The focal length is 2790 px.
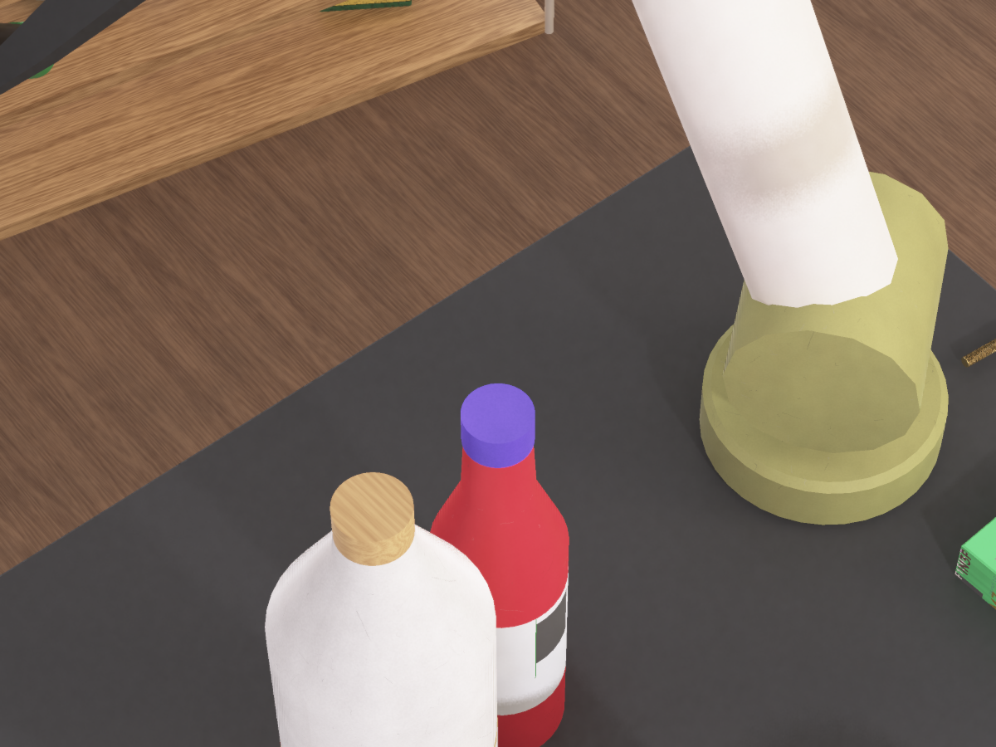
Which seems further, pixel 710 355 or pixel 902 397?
pixel 710 355

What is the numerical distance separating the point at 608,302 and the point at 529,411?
333 mm

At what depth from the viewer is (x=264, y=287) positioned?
244.0 cm

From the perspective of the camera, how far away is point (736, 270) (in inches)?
57.49

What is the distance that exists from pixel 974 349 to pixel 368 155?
3.854 feet

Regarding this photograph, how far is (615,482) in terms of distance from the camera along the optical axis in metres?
1.381

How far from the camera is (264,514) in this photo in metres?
1.371

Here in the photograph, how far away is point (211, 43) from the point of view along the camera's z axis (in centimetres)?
241.6

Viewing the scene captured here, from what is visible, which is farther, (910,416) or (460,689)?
(910,416)

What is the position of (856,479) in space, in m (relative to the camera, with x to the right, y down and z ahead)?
(0.172, 0.051, 1.339)

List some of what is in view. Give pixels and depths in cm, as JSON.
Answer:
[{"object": "bolt", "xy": [978, 353], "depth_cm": 141.5}]

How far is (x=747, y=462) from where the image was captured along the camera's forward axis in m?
1.348

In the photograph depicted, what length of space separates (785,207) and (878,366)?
0.316 ft

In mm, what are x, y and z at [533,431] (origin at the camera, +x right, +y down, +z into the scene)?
(14, 23, 1123)

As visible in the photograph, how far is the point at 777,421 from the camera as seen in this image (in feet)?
4.324

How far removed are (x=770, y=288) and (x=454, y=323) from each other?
227 millimetres

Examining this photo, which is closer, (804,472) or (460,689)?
(460,689)

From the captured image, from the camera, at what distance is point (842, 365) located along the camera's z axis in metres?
1.273
